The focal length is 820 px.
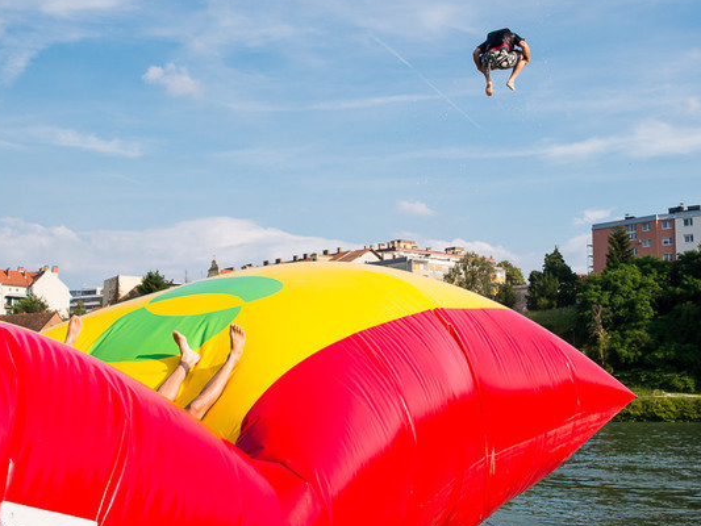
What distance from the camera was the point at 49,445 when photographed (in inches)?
145

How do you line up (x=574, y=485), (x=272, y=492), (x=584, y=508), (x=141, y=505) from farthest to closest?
(x=574, y=485), (x=584, y=508), (x=272, y=492), (x=141, y=505)

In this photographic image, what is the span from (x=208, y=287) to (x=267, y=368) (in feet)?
6.46

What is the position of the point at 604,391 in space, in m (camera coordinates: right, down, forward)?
(2.71, 1.37, 8.77)

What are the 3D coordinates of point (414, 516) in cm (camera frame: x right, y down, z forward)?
(47, 186, 601)

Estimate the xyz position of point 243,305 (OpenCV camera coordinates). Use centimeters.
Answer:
(-87, 35, 670)

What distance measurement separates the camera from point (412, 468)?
5808mm

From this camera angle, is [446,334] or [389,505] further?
[446,334]

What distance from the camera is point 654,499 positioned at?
43.8 ft

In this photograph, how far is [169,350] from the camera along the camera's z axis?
6.31m

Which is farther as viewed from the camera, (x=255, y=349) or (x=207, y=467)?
(x=255, y=349)

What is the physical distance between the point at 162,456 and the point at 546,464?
507 centimetres

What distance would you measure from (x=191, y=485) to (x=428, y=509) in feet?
8.32

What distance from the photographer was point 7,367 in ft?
12.0

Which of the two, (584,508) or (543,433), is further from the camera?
(584,508)

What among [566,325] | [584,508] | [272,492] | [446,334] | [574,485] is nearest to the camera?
[272,492]

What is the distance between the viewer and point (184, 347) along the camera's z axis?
6.00m

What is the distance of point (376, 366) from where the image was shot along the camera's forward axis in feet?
19.5

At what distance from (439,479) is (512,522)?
219 inches

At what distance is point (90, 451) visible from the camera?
379cm

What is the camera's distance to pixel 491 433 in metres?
6.89

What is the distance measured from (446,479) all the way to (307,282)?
6.74ft

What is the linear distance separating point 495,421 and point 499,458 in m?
0.37
